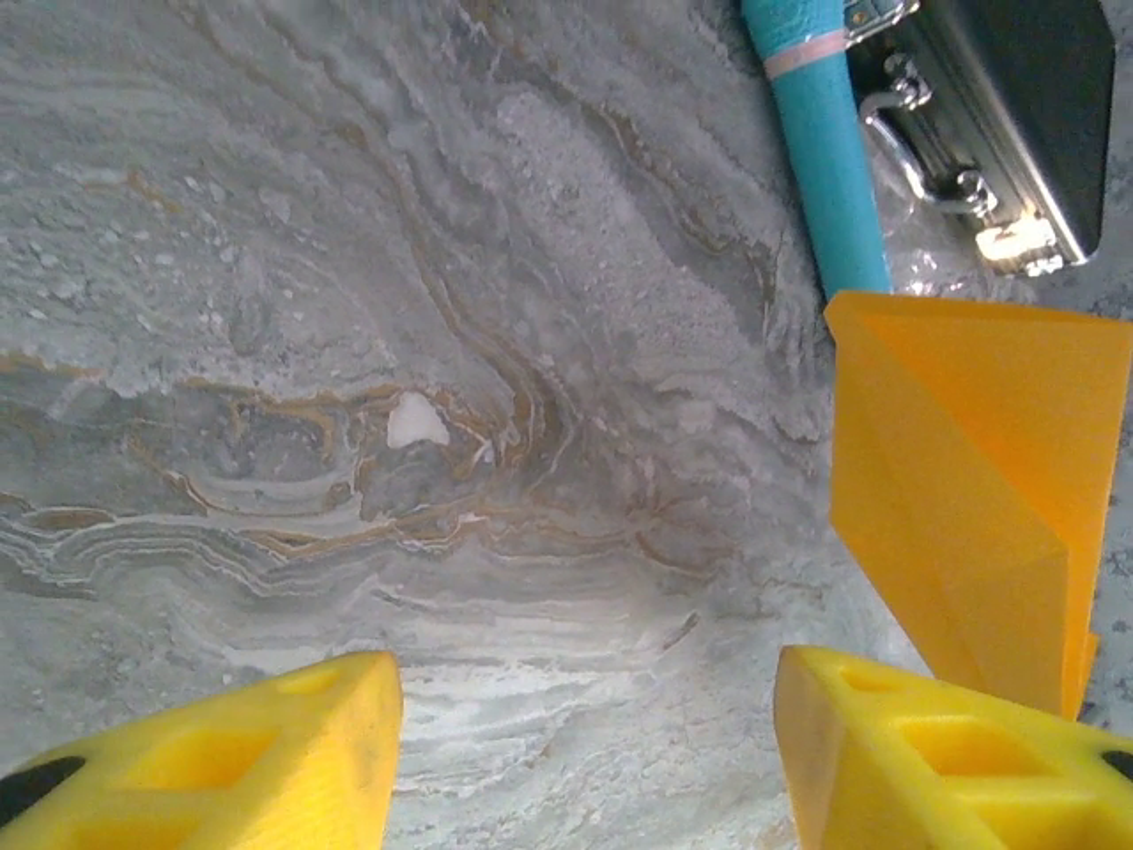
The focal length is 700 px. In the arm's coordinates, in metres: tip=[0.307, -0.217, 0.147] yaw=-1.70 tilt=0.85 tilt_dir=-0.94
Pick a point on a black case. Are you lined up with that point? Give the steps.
Black case: pixel (985, 96)
Spot straight below the gripper: (288, 585)
Error right in the image: about 0.334 m
Error up in the image: about 0.238 m
Image right, in the arm's axes = (cos(yaw), sin(yaw)) = (cos(-1.70), sin(-1.70)) = (-0.129, -0.992)
Image up, in the arm's axes = (-sin(yaw), cos(yaw)) = (0.992, -0.129)
Move = error right * image right + error up * image up = 0.334 * (-0.129, -0.992) + 0.238 * (0.992, -0.129) = (0.193, -0.362) m
Goal = tip + move = (0.307, -0.217) + (0.193, -0.362) = (0.500, -0.579) m
Length of the move = sqrt(0.193^2 + (-0.362)^2) = 0.410 m
Lined up (within 0.02 m)? 0.410 >= 0.02, so no
